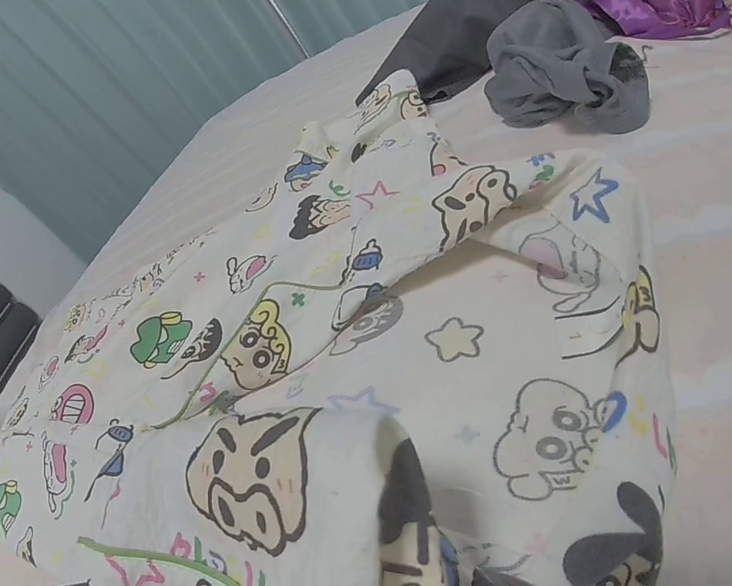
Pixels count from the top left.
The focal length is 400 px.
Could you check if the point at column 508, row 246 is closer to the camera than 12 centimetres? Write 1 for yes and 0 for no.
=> 0
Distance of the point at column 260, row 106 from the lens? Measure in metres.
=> 0.900 metres from the camera.
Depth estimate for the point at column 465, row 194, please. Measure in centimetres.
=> Around 18.9 centimetres.
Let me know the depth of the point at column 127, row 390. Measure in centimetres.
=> Maybe 24.1 centimetres.
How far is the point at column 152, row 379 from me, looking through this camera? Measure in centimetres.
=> Close to 23.6 centimetres.
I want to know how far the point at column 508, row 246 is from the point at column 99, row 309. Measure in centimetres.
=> 45.0 centimetres or so.
